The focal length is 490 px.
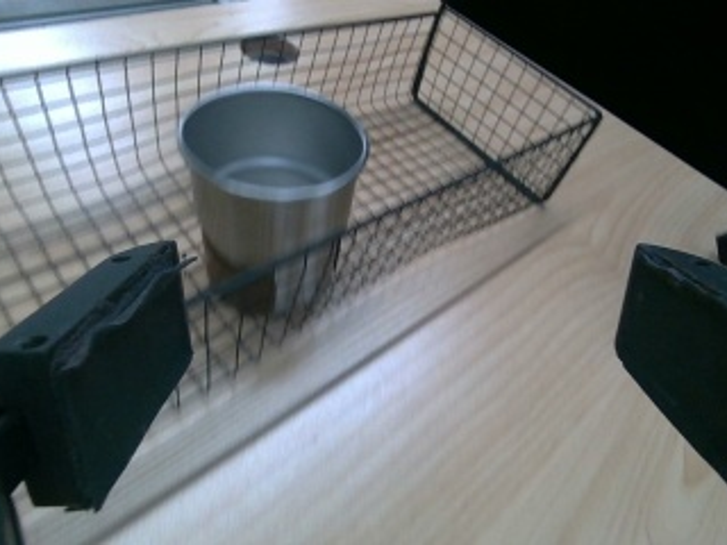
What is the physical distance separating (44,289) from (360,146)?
165mm

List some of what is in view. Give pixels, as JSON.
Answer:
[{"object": "steel cup", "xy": [273, 189]}]

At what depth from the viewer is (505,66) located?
0.482m

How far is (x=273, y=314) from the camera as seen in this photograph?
240 millimetres

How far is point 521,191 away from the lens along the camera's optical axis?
1.186 ft

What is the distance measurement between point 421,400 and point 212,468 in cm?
9.9

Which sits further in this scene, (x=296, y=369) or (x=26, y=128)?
(x=26, y=128)

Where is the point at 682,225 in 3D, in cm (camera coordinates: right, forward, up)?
(25.1, 38.0, 3.7)

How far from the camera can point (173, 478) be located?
19.7 centimetres

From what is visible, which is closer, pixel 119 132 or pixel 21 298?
pixel 21 298

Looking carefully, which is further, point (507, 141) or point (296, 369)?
point (507, 141)

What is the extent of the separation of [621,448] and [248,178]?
0.230 m

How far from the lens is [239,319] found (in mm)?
247

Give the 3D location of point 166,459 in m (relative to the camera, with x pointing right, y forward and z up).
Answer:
(-0.080, 0.201, -0.076)

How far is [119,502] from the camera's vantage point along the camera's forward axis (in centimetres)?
18.8

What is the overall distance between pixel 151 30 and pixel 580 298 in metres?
0.386

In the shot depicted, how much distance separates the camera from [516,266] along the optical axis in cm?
31.2

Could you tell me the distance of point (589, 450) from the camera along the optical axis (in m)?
0.240
